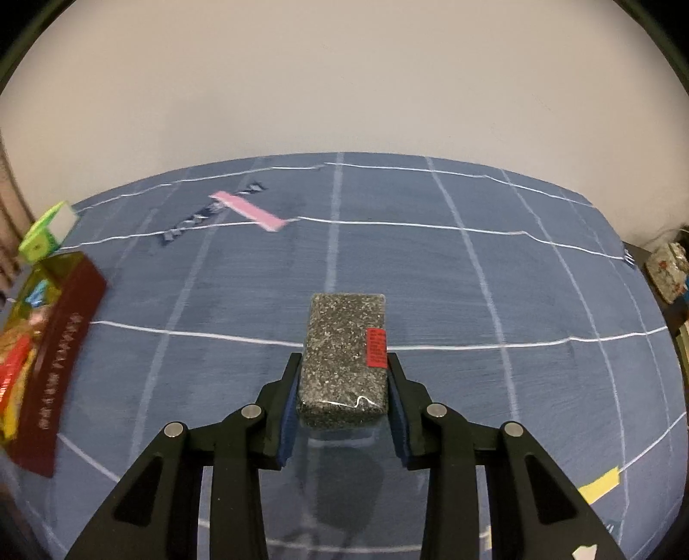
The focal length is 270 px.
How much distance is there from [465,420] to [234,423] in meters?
0.071

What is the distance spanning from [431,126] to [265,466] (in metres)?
0.397

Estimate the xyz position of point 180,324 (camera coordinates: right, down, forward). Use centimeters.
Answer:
(-12.6, 2.4, 17.7)

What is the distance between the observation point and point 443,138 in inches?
12.34

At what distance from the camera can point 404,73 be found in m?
0.250

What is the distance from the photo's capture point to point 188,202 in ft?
0.928

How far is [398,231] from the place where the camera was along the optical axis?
233mm

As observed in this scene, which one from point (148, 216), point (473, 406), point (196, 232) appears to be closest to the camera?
point (473, 406)

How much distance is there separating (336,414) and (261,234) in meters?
0.188

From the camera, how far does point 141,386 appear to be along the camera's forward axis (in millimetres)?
144

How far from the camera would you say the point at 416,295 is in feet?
0.622

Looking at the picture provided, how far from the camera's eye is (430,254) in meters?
0.215

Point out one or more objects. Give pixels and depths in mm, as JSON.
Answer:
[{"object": "dark speckled snack block", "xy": [345, 360], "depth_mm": 102}, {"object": "blue grid-patterned counter", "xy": [474, 293], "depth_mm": 189}]

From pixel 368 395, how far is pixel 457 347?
97 mm

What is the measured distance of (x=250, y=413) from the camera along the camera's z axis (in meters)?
0.074

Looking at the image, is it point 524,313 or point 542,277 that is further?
point 542,277

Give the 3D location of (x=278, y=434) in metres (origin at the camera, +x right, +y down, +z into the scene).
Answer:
(-0.019, 0.042, 0.069)

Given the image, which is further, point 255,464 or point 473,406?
point 473,406
